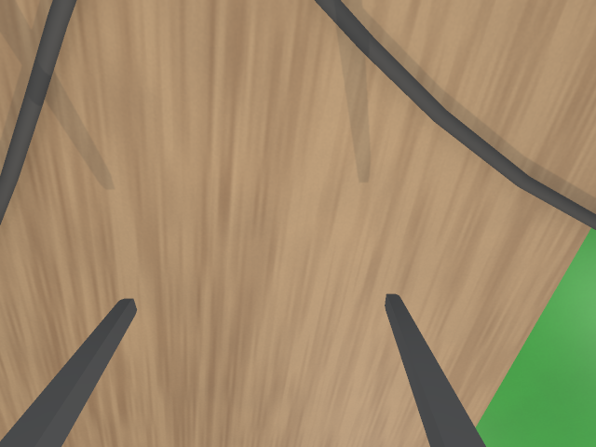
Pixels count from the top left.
At what distance from the camera does the point at column 1, row 95 appear? Answer in centimetres.
8.3 centimeters
I want to know how far the point at column 317, row 78 is from the camera. Answer in centimetres.
8.2 centimeters
please estimate depth for the point at column 100, row 87
Answer in centimetres.
8.2 centimeters
How far is the point at column 1, row 95 away from the point at column 461, row 96? Answer in centimetres.
11.2 centimeters
Where along the depth axis is the point at column 114, row 74, counting from the camera? Answer in centimetres.
8.1 centimeters
